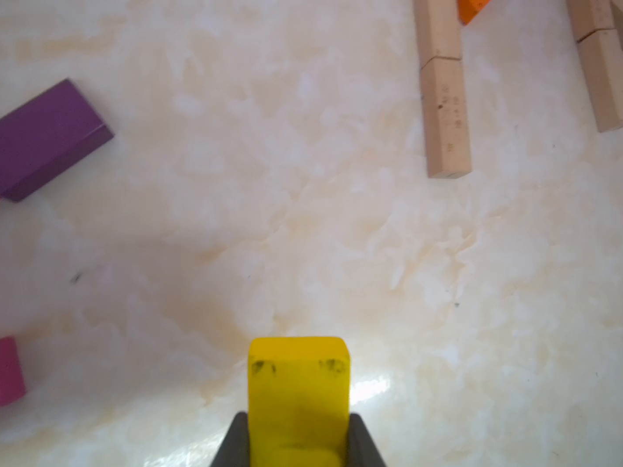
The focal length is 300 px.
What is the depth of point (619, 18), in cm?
25.7
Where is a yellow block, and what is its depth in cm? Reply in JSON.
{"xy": [300, 371], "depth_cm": 8.3}
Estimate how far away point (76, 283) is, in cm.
15.8
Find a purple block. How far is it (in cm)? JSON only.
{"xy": [54, 130], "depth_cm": 14.8}
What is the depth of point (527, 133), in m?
0.238
